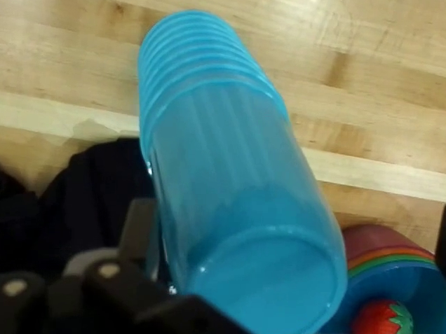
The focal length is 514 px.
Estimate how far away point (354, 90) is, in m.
0.38
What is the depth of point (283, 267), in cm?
16.0
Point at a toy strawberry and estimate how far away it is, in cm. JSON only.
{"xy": [382, 319], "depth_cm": 41.6}
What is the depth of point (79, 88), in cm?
35.9
